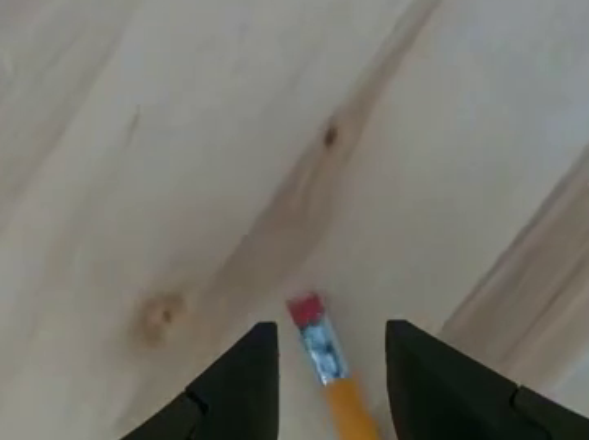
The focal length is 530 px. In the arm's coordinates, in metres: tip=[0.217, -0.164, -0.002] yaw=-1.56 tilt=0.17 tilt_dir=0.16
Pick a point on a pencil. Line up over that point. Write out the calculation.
Pencil: pixel (343, 413)
Spot straight below the gripper: (323, 319)
Error right in the image ≈ 0.006 m
Error up in the image ≈ -0.023 m
Image right, in the arm's axes = (cos(yaw), sin(yaw)) = (cos(-1.56), sin(-1.56)) = (0.011, -1.000)
Image up, in the arm's axes = (-sin(yaw), cos(yaw)) = (1.000, 0.011)
Move = error right × image right + error up × image up = 0.006 × (0.011, -1.000) + (-0.023) × (1.000, 0.011) = (-0.023, -0.006) m
Goal = tip + move = (0.217, -0.164) + (-0.023, -0.006) = (0.194, -0.170) m
Length of the move = √((-0.023)² + (-0.006)²) = 0.024 m
Already lined up (within 0.02 m)? 0.024 ≥ 0.02, so no
